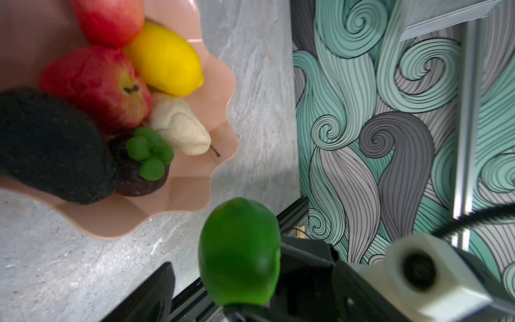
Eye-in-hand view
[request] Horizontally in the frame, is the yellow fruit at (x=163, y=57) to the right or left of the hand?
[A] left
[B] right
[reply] A
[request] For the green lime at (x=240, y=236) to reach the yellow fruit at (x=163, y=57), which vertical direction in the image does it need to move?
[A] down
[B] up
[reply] B
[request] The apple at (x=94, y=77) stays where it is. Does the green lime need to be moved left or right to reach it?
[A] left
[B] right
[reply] A
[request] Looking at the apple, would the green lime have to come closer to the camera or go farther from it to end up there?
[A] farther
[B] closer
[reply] A
